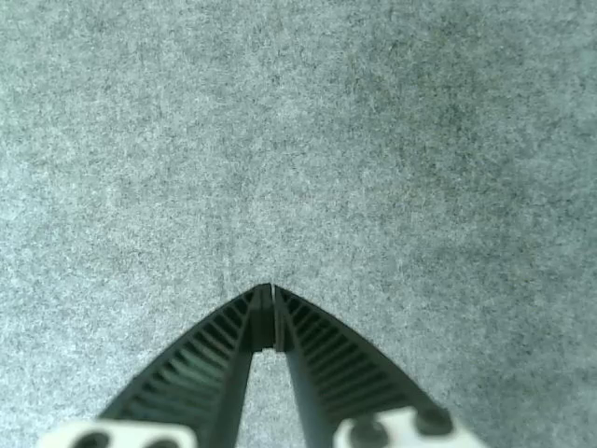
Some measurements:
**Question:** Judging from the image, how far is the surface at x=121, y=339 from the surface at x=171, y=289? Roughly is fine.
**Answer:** About 5 cm

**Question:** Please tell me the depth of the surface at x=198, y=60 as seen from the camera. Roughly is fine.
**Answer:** About 25 cm

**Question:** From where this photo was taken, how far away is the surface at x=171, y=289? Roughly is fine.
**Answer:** About 27 cm

